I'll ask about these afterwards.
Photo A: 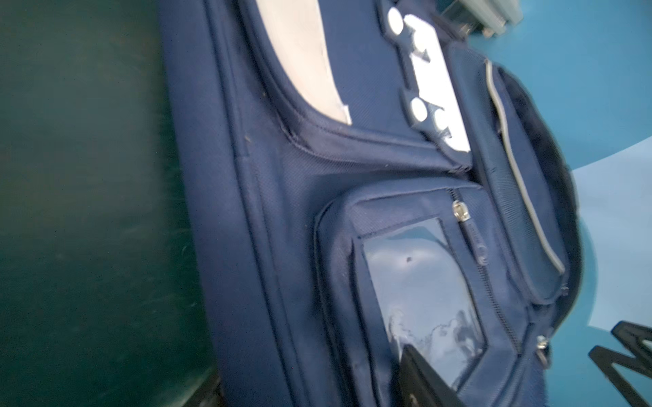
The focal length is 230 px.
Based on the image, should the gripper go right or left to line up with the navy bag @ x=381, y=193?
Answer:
right
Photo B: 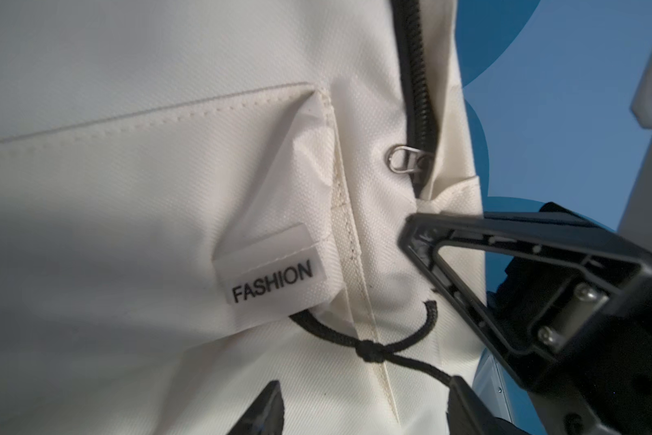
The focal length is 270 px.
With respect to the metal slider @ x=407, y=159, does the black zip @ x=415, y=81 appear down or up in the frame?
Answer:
up
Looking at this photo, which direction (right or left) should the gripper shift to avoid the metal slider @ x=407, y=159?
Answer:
left
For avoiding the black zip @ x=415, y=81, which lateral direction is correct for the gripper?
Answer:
left
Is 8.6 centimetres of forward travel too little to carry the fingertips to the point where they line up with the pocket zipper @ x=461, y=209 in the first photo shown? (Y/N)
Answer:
N
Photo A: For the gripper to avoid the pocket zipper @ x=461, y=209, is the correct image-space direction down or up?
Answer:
down
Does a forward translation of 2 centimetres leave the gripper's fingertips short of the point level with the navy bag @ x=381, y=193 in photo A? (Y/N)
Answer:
Y
